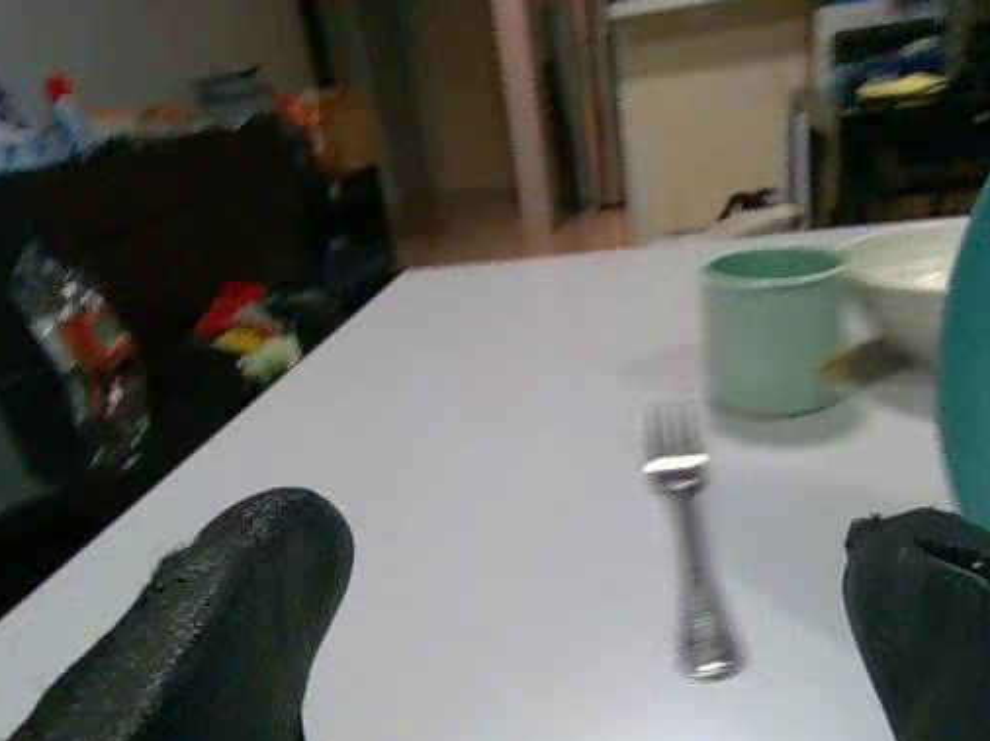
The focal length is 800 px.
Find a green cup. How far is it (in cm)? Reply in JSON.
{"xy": [771, 298], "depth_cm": 40.7}
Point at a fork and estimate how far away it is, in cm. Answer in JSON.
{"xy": [675, 460], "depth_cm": 40.0}
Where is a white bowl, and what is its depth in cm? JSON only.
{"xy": [916, 253], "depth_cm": 51.2}
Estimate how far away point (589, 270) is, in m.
0.771
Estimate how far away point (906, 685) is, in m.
0.086
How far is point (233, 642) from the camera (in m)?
0.070
